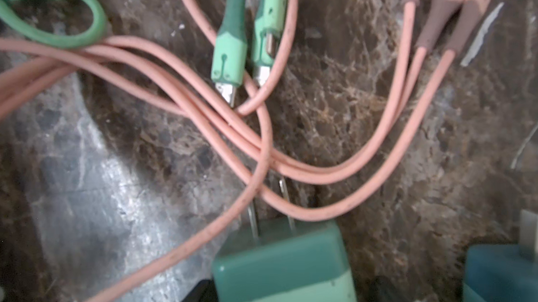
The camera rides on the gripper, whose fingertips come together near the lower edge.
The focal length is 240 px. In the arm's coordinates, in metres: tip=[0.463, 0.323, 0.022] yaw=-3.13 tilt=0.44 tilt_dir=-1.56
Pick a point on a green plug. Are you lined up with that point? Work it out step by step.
Green plug: at (283, 275)
Spot straight below the gripper: (290, 290)
Offset right in the picture ~ -0.002 m
Offset up in the picture ~ 0.017 m
Picture right, in the arm's axes = (cos(yaw), sin(yaw)) = (cos(-3.13), sin(-3.13)) = (-1.000, -0.012)
Picture up, in the arm's axes = (-sin(yaw), cos(yaw)) = (0.012, -1.000)
Move = offset right * picture right + offset up * picture up = -0.002 * (-1.000, -0.012) + 0.017 * (0.012, -1.000) = (0.002, -0.017) m
Goal = tip + move = (0.463, 0.323) + (0.002, -0.017) = (0.465, 0.306) m
Length of the move = sqrt(0.002**2 + (-0.017)**2) = 0.017 m
Lined up (within 0.02 m)? 0.017 < 0.02, so yes
